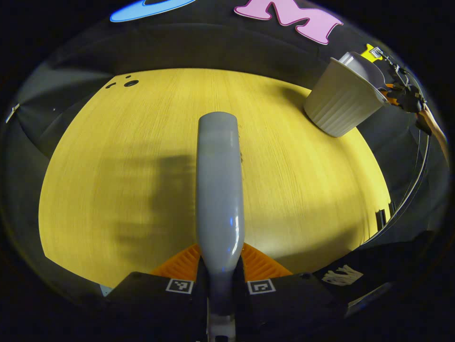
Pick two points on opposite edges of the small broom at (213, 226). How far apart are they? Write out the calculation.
Physical size: about 3.6 cm
Endpoints: (196, 227), (244, 226)
Apparent size = sqrt((244 - 196)^2 + (227 - 226)^2) = 48 px
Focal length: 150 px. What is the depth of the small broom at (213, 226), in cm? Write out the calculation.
Depth = focal length * physical size / apparent size = 150 * 3.6 / 48 = 11.2 cm
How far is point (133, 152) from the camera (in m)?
0.259
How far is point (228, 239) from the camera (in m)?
0.101
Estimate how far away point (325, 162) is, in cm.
33.0
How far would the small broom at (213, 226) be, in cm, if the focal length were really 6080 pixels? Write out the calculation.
Depth = focal length * physical size / apparent size = 6080 * 3.6 / 48 = 456.0 cm
